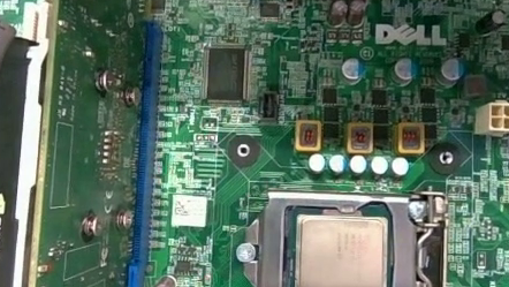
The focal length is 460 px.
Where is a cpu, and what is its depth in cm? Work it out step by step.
Position in the image: (342, 261)
Endpoints: (296, 256), (385, 260)
Size in pixels = √((385 − 296)² + (260 − 256)²) = 89 px
Physical size ≈ 3.2 cm
Distance from the camera = focal length × physical size ÷ size in pixels = 460 × 3.2 ÷ 89 = 16.5 cm
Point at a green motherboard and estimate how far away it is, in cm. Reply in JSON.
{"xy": [466, 199], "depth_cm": 16.7}
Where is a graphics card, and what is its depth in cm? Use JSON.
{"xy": [19, 212], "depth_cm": 10.5}
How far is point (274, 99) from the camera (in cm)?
16.6
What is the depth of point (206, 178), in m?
0.174
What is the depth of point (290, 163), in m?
0.172
